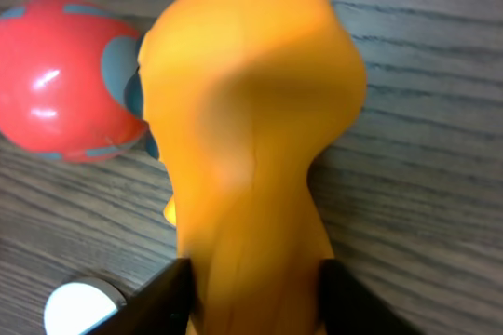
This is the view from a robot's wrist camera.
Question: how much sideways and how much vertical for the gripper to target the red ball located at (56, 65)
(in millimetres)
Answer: left 58mm; up 61mm

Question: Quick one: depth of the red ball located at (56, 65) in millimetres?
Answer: 90mm

